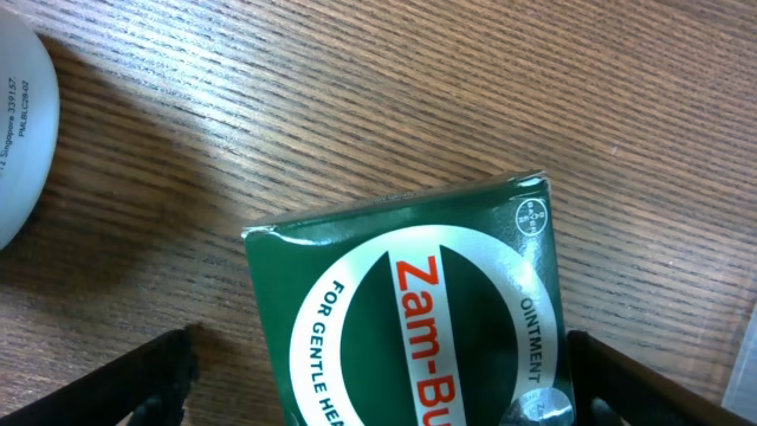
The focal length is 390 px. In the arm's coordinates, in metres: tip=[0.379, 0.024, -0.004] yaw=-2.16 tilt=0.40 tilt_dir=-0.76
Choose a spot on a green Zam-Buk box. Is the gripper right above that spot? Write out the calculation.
Green Zam-Buk box: at (406, 283)
Going straight down, the gripper lands at: (375, 349)
Offset right in the picture ≈ 0.005 m
Offset up in the picture ≈ 0.021 m
Picture right, in the arm's axes = (cos(yaw), sin(yaw)) = (cos(-2.16), sin(-2.16)) = (-0.556, -0.831)
Picture up, in the arm's axes = (-sin(yaw), cos(yaw)) = (0.831, -0.556)
Move = offset right × picture right + offset up × picture up = 0.005 × (-0.556, -0.831) + 0.021 × (0.831, -0.556) = (0.015, -0.016) m
New position = tip + move = (0.379, 0.024) + (0.015, -0.016) = (0.394, 0.008) m
Length of the move = √(0.015² + (-0.016)²) = 0.022 m
Lined up (within 0.02 m)? 0.022 ≥ 0.02, so no
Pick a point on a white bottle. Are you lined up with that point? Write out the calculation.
White bottle: at (30, 98)
Going straight down, the gripper lands at: (375, 349)
Offset right in the picture ≈ -0.074 m
Offset up in the picture ≈ 0.058 m
Picture right, in the arm's axes = (cos(yaw), sin(yaw)) = (cos(-2.16), sin(-2.16)) = (-0.556, -0.831)
Picture up, in the arm's axes = (-sin(yaw), cos(yaw)) = (0.831, -0.556)
Move = offset right × picture right + offset up × picture up = -0.074 × (-0.556, -0.831) + 0.058 × (0.831, -0.556) = (0.089, 0.029) m
New position = tip + move = (0.379, 0.024) + (0.089, 0.029) = (0.468, 0.053) m
Length of the move = √(0.089² + 0.029²) = 0.094 m
Lined up (within 0.02 m)? 0.094 ≥ 0.02, so no
